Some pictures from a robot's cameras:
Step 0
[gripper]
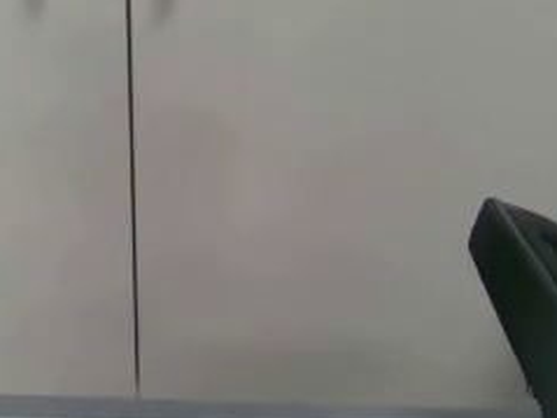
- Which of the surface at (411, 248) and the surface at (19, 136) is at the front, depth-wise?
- The nearer to the camera, of the surface at (411, 248) and the surface at (19, 136), is the surface at (19, 136).
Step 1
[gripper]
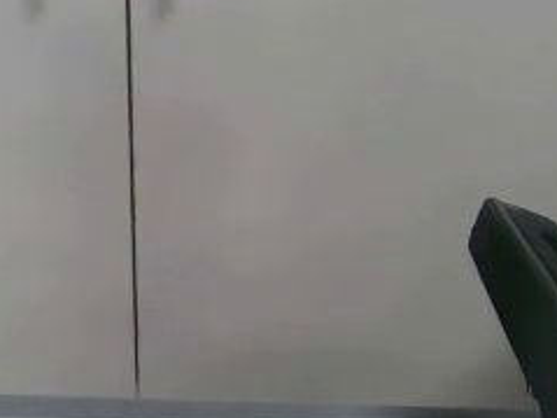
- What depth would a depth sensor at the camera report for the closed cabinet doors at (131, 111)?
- The estimated depth of the closed cabinet doors at (131, 111) from the camera is 0.527m.
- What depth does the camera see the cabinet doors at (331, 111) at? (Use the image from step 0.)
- The picture puts the cabinet doors at (331, 111) at a depth of 0.542m.
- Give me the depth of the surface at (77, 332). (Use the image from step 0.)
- The distance between the lens and the surface at (77, 332) is 0.662m.
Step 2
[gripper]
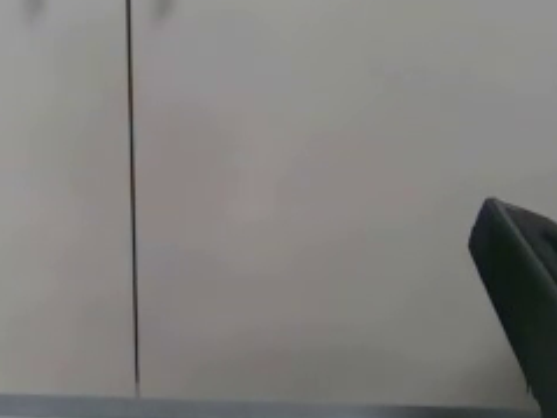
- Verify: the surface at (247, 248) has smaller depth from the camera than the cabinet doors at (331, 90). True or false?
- False.
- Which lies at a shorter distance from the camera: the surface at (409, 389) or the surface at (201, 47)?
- Between the surface at (409, 389) and the surface at (201, 47), the one more in the foreground is the surface at (201, 47).
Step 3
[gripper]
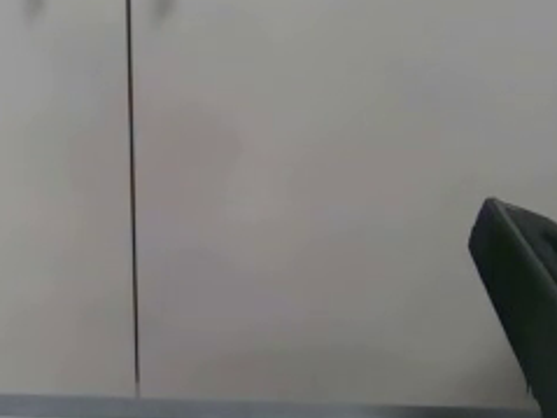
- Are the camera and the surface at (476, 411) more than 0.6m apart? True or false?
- True.
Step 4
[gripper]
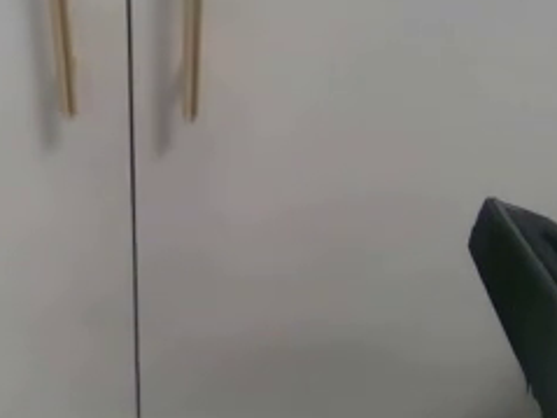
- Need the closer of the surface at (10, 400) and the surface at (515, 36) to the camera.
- Comparing the surface at (10, 400) with the surface at (515, 36), the nearer to the camera is the surface at (515, 36).
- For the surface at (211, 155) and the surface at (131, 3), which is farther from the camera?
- Between the surface at (211, 155) and the surface at (131, 3), the greater distance from the camera belongs to the surface at (211, 155).
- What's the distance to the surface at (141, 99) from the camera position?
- The z-distance from the camera to the surface at (141, 99) is 0.514m.
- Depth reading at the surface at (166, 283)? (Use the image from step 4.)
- The surface at (166, 283) is at a depth of 0.630m.
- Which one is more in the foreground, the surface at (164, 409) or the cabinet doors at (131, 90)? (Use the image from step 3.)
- Of the surface at (164, 409) and the cabinet doors at (131, 90), the shallower in depth is the cabinet doors at (131, 90).
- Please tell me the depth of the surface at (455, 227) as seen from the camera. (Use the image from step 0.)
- The distance from the camera to the surface at (455, 227) is 0.624m.
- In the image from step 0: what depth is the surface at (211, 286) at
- In camera coordinates, the surface at (211, 286) has a depth of 0.638m.
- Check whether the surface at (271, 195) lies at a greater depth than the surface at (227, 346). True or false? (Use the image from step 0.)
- False.
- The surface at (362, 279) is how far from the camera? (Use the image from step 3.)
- The distance from the camera to the surface at (362, 279) is 0.651m.
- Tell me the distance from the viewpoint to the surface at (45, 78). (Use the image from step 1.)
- Along the camera's viewing axis, the surface at (45, 78) is 0.500m out.
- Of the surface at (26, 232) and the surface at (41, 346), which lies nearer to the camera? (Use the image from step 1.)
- Between the surface at (26, 232) and the surface at (41, 346), the one closer to the camera is the surface at (26, 232).
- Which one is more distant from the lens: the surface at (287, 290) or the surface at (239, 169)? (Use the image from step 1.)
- Looking at the surface at (287, 290) and the surface at (239, 169), the one further back is the surface at (287, 290).
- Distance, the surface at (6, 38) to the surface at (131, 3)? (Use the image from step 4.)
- As the crow flies, the surface at (6, 38) to the surface at (131, 3) is 0.085m.
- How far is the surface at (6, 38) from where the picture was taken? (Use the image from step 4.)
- The surface at (6, 38) has a depth from the camera of 0.474m.
